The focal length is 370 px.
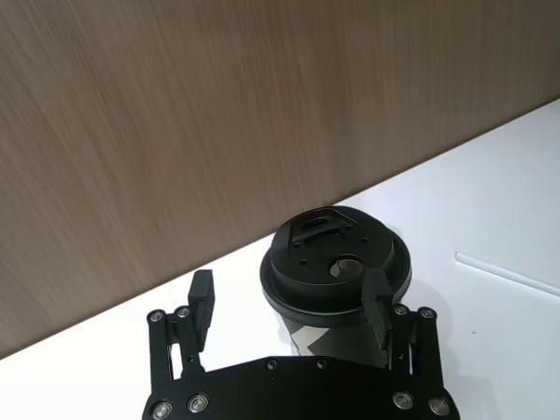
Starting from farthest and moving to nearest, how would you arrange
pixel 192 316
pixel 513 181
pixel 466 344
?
pixel 513 181 → pixel 466 344 → pixel 192 316

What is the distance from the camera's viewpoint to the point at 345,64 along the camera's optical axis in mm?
387

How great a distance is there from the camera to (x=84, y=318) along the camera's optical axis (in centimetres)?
36.3

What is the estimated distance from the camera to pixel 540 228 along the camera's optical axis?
341mm

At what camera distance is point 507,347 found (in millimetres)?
247

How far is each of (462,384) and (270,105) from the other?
0.931ft

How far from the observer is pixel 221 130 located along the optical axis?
354mm

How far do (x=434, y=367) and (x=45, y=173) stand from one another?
12.33 inches

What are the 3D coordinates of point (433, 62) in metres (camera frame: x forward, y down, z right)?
(0.441, -0.179, 0.186)

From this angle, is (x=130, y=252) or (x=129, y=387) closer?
(x=129, y=387)

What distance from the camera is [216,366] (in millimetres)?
287

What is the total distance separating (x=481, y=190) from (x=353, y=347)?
301 mm

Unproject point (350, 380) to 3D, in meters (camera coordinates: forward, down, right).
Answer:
(0.113, 0.053, 0.022)

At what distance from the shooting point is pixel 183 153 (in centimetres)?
34.6

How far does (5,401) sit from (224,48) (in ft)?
1.15

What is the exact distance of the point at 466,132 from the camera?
0.52 metres

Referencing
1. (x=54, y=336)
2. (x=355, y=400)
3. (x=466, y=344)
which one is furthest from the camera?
(x=54, y=336)

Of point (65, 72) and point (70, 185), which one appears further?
point (70, 185)

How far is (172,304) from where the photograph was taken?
0.36 meters

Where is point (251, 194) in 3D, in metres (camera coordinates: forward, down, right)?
(0.398, -0.017, -0.031)

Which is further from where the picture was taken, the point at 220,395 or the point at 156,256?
the point at 156,256

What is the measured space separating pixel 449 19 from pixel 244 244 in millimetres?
357

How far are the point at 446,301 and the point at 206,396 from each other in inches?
9.22
